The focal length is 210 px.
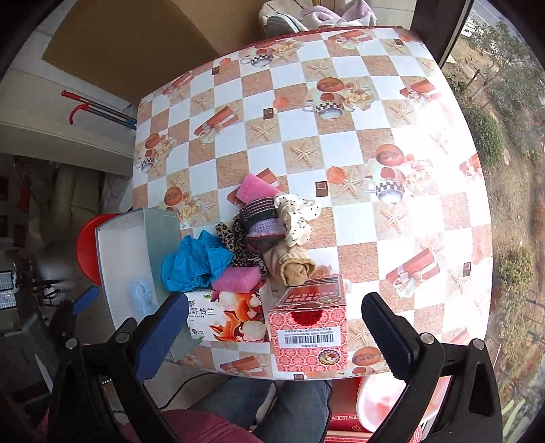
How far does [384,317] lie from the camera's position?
0.08 meters

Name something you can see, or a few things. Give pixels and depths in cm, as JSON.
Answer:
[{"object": "glossy printed worktop", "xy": [358, 218], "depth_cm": 31.5}, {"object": "bench", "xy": [358, 164], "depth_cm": 31.2}]

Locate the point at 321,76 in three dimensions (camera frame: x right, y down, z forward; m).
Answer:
(0.092, -0.307, 0.321)

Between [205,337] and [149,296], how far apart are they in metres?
0.20

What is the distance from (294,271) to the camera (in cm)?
28.4

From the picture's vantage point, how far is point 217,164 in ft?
1.24

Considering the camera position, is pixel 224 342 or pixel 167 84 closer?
pixel 224 342

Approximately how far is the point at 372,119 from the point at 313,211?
200mm

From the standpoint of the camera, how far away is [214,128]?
0.38 m

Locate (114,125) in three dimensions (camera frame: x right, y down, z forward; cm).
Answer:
(-89.3, -59.8, 80.1)

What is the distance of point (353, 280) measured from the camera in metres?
0.32

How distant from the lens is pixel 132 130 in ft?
3.01

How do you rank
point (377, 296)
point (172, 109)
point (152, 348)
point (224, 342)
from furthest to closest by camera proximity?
point (172, 109), point (224, 342), point (377, 296), point (152, 348)

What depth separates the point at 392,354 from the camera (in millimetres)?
70

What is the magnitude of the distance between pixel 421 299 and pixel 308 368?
0.780 feet

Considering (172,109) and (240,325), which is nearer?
(240,325)

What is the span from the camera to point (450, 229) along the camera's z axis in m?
0.27

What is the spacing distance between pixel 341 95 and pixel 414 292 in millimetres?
373
